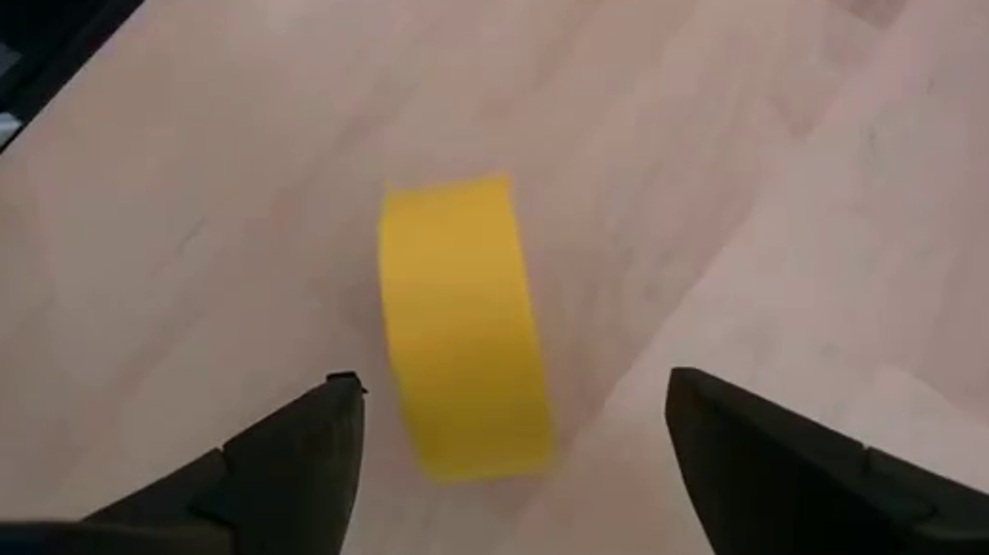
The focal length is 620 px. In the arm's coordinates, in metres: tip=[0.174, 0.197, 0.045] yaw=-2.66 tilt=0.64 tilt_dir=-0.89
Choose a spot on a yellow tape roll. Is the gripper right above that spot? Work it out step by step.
Yellow tape roll: pixel (463, 324)
Spot straight below the gripper: (515, 393)
Gap right in the image ≈ -0.007 m
Gap up in the image ≈ 0.010 m
Image right, in the arm's axes = (cos(yaw), sin(yaw)) = (cos(-2.66), sin(-2.66)) = (-0.886, -0.463)
Image up, in the arm's axes = (-sin(yaw), cos(yaw)) = (0.463, -0.886)
Move = gap right · image right + gap up · image up = -0.007 · (-0.886, -0.463) + 0.010 · (0.463, -0.886) = (0.011, -0.006) m
Goal = tip + move = (0.174, 0.197) + (0.011, -0.006) = (0.185, 0.191) m
Distance to move = √(0.011² + (-0.006)²) = 0.013 m
Lined up (within 0.02 m)? 0.013 < 0.02, so yes
